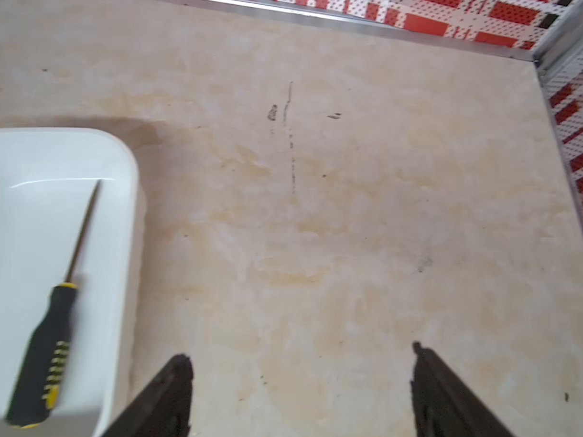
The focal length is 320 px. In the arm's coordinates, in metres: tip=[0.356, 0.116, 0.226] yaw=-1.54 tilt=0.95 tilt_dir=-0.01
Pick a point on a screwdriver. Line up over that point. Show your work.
Screwdriver: at (36, 392)
Going straight down, the gripper lands at: (280, 376)
Gap right in the image ≈ -0.178 m
Gap up in the image ≈ -0.009 m
Image right, in the arm's axes = (cos(yaw), sin(yaw)) = (cos(-1.54), sin(-1.54)) = (0.031, -1.000)
Image up, in the arm's axes = (-sin(yaw), cos(yaw)) = (1.000, 0.031)
Move = gap right × image right + gap up × image up = -0.178 × (0.031, -1.000) + (-0.009) × (1.000, 0.031) = (-0.015, 0.178) m
New position = tip + move = (0.356, 0.116) + (-0.015, 0.178) = (0.341, 0.294) m
Length of the move = √((-0.015)² + 0.178²) = 0.179 m
Lined up to begin with (within 0.02 m)? 0.179 ≥ 0.02, so no
